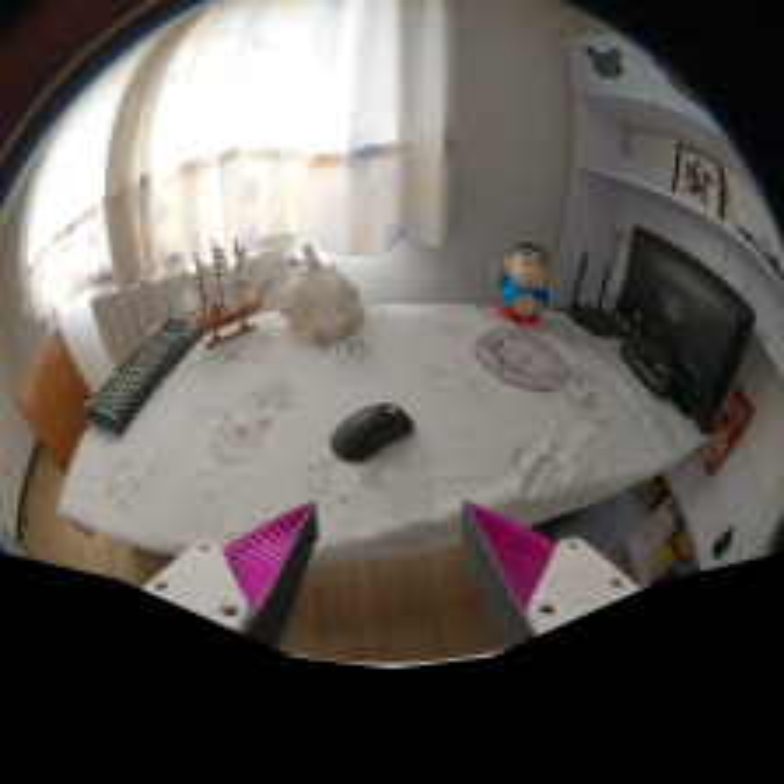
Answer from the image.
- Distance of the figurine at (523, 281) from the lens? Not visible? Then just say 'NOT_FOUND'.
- The depth is 26.2 in.
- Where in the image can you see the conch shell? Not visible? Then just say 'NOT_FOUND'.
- (323, 306)
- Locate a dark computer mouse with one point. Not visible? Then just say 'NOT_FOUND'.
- (369, 432)
